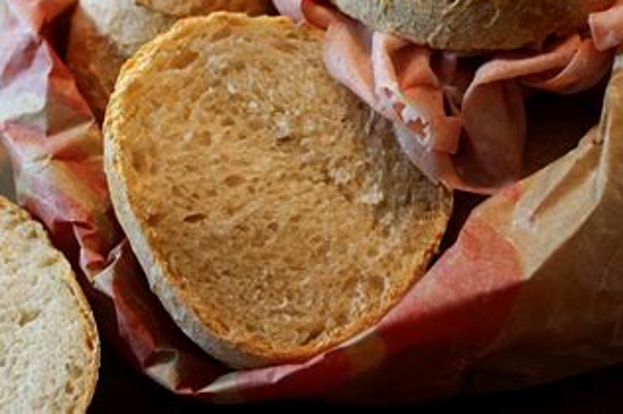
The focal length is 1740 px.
depth from camera for the halved bread roll located at (263, 192)
Round it.
Answer:
51 centimeters
From this vantage point, how far off is the point at (32, 36)? Round it.
Answer:
55 centimeters
Looking at this photo, what's the depth of the point at (596, 278)? Round it.
Answer:
47 centimeters
What's the distance from my viewpoint to the point at (484, 79)? Round it.
Answer:
49 centimeters
